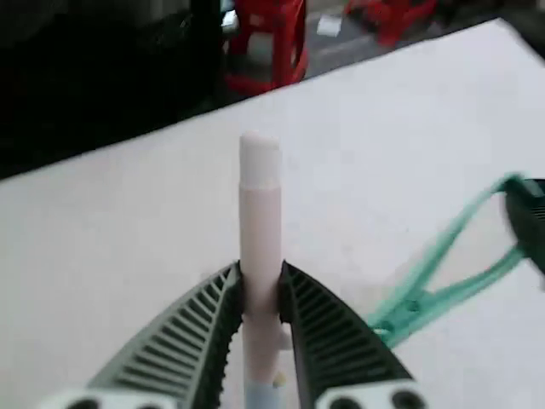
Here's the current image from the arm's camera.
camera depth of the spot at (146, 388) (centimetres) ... 8.1
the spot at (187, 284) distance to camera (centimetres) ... 41.2
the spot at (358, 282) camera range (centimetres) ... 41.7
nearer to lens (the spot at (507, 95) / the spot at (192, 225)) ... spot at (192, 225)
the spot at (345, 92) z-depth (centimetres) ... 58.2
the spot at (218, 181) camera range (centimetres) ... 48.7
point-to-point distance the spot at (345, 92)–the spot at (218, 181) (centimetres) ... 24.6
